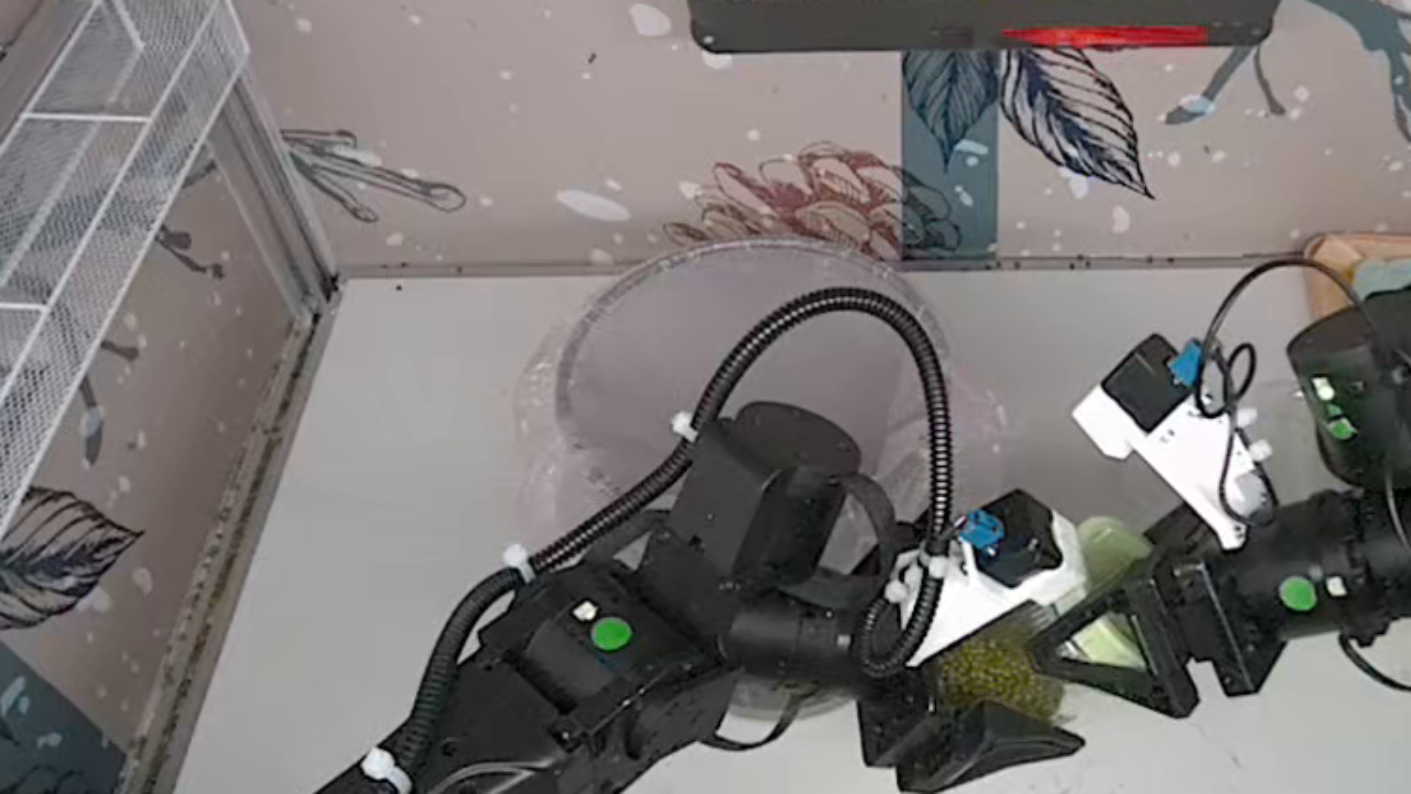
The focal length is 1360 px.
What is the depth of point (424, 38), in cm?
110.6
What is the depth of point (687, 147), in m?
1.194
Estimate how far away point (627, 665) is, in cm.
52.0
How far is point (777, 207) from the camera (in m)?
1.249
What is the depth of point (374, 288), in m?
1.252
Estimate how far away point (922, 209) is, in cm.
125.3
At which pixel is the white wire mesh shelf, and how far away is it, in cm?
(122, 98), 92.9 cm
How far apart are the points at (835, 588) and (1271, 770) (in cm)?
45.5
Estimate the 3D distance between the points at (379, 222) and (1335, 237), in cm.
87.2
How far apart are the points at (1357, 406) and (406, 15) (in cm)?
86.3
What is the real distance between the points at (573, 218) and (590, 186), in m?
0.043
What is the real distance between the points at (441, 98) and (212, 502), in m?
0.390
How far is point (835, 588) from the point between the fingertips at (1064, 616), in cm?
11.6
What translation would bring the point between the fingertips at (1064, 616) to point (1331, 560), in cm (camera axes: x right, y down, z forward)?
9.5, -4.0, -10.2
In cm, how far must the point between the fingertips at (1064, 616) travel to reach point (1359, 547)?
15.3
